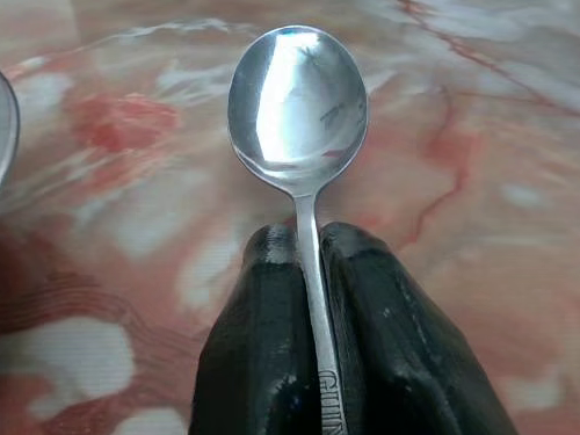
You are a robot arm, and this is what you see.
Given 330 mm, is the metal spoon at (299,108) nearer the camera than that?
A: Yes B: No
A: Yes
Looking at this photo, what's the depth of the surface at (398,56)?
A: 240 mm B: 56 mm C: 27 mm D: 116 mm
A: 240 mm
Depth reading at the surface at (186,346)?
A: 597 mm B: 197 mm C: 113 mm D: 342 mm
C: 113 mm
How far is the surface at (398,56) from the surface at (459,352)?
A: 85 mm B: 205 mm C: 132 mm
B: 205 mm
